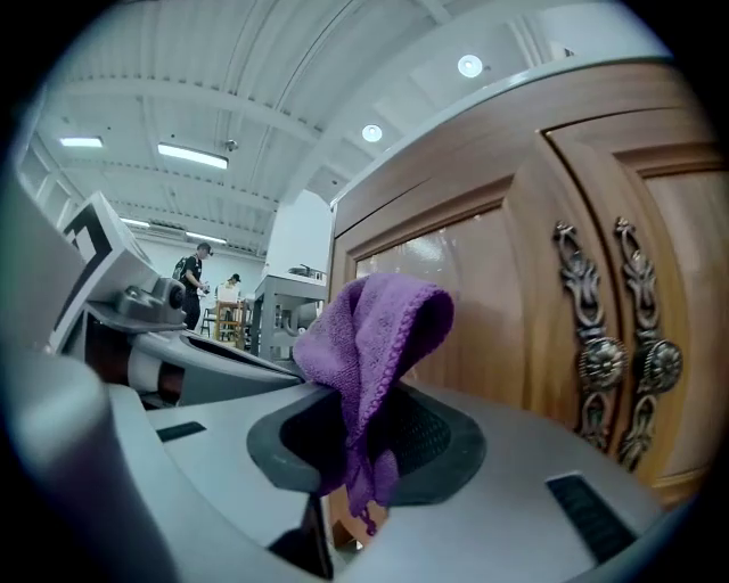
Query: Estimate how far the spot at pixel (300, 298) lies from the spot at pixel (300, 149) in the physical scene. (in cm)
Result: 247.9
Query: Which one is deeper in the image, the spot at pixel (452, 207) or the spot at pixel (300, 298)?
Result: spot at pixel (300, 298)
Query: Can you see whether the spot at pixel (373, 333) or the spot at pixel (347, 300) is farther from the camera?
Result: spot at pixel (347, 300)
Query: In this picture, how far from the camera is the spot at pixel (433, 150)? (in cm)
Result: 13.7
